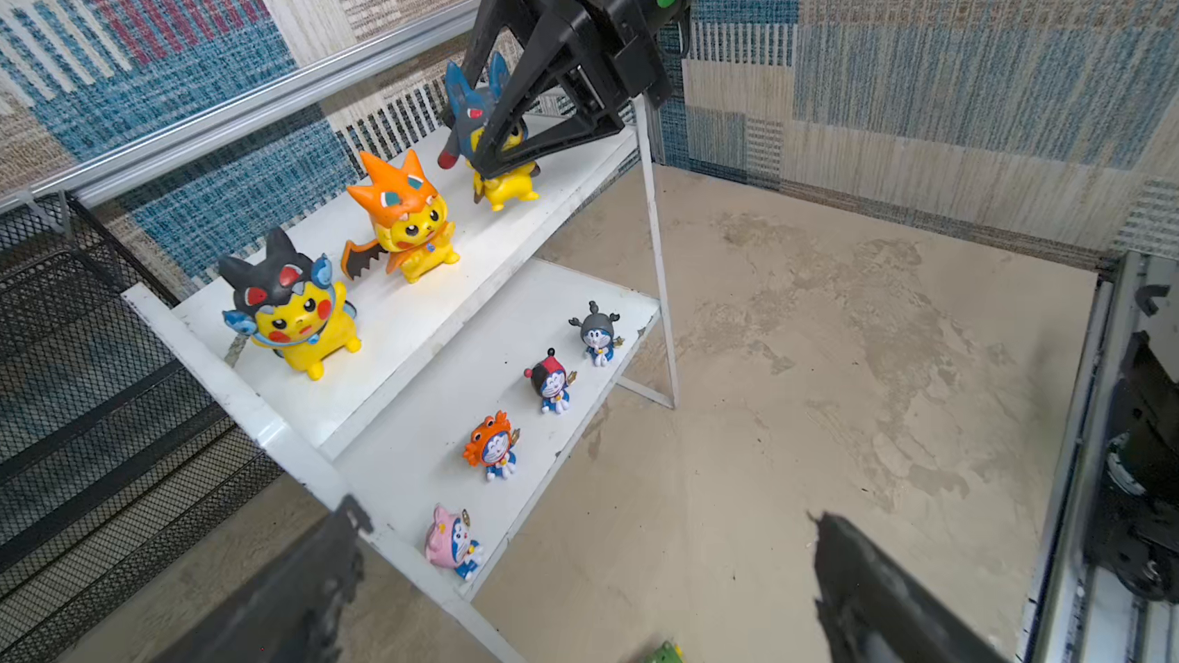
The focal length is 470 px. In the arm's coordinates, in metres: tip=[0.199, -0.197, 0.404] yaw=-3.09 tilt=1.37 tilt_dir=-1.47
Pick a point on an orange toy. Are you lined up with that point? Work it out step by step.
Orange toy: at (491, 443)
Where the gripper would land if lowered straight down: below the picture
Error right in the picture ≈ -0.111 m
Error up in the picture ≈ 0.154 m
Picture right, in the arm's axes = (cos(yaw), sin(yaw)) = (cos(-3.09), sin(-3.09)) = (-0.999, -0.052)
Picture up, in the arm's axes = (-sin(yaw), cos(yaw)) = (0.052, -0.999)
Move = error right * picture right + error up * picture up = -0.111 * (-0.999, -0.052) + 0.154 * (0.052, -0.999) = (0.119, -0.148) m
Goal = tip + move = (0.199, -0.197) + (0.119, -0.148) = (0.318, -0.345) m
Distance to move = sqrt(0.119^2 + (-0.148)^2) = 0.190 m
Lined up (within 0.02 m)? 0.190 >= 0.02, so no
